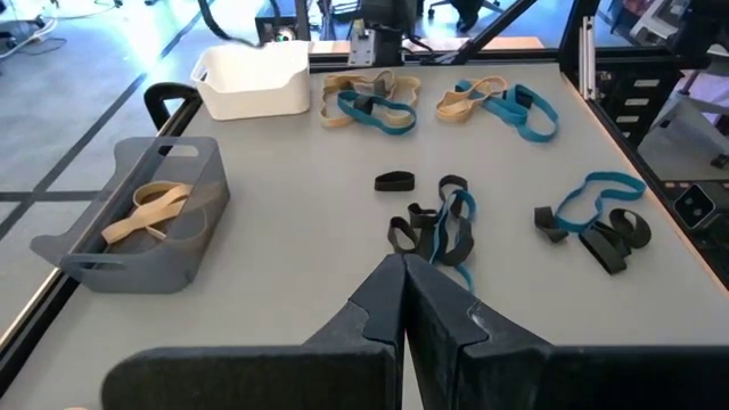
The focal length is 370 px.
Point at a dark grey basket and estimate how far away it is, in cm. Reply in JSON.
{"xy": [145, 265], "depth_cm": 36.5}
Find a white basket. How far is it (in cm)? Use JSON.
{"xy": [252, 95], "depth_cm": 62.3}
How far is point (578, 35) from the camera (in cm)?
66.4
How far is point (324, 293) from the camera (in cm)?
39.8
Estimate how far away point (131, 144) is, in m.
0.482
